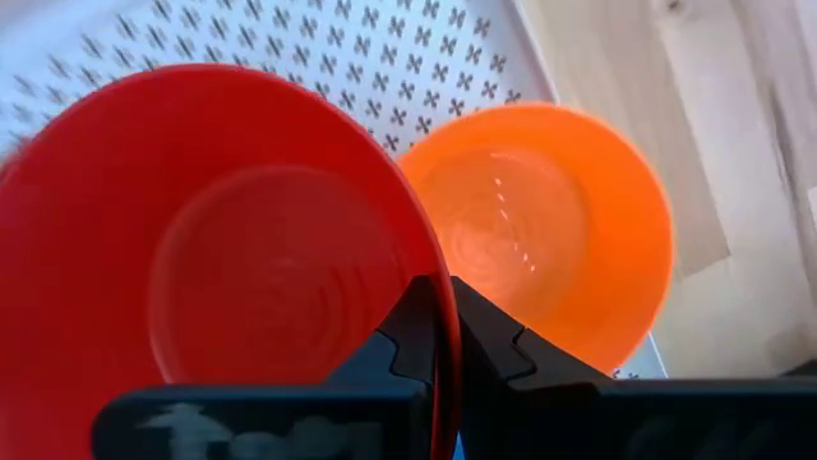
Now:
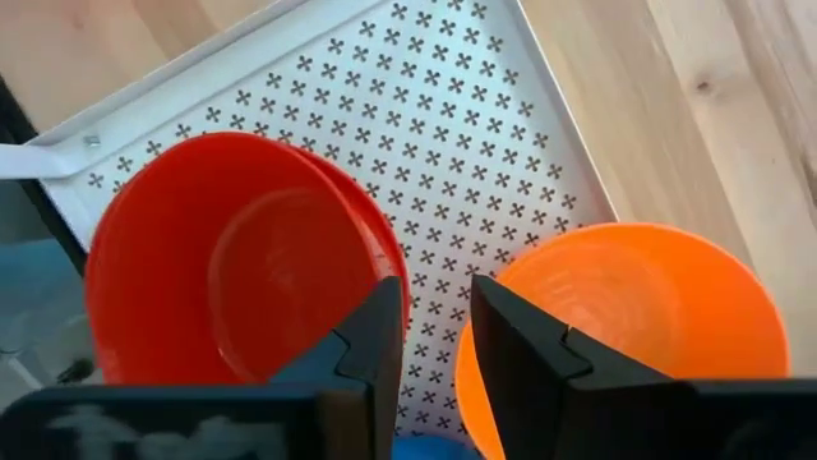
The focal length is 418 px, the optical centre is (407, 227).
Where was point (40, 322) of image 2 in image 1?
out of view
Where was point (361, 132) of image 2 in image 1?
[299, 50]
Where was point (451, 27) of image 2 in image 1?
out of view
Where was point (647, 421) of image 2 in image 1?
on the gripper
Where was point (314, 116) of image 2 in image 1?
[244, 31]
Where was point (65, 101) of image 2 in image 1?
out of view
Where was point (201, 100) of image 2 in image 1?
[109, 8]
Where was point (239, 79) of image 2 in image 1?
out of view
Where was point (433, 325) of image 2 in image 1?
hidden
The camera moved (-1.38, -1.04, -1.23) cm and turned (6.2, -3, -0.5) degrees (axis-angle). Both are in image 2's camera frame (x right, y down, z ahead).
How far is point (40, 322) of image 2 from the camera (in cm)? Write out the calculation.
Same point in image 1: out of view, so can't triangulate
Depth ≈ 19.7 cm
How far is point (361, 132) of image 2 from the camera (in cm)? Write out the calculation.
Same point in image 1: (299, 50)
Lens distortion: small
Without the rotation = (299, 50) rotated by (-6.2, 3, 0.5) degrees = (327, 102)
Shift in x = 327 - 361 = -34 px
Pixels from centre = 327 - 407 = -80 px
Depth = (focal length · move right - pixels from centre · move ahead) / shift = (418 · (-1.38) - (-80) · (-1.23)) / (-34) = (-576.84 - 98.4) / (-34) = -675.24 / (-34) = 19.9 cm
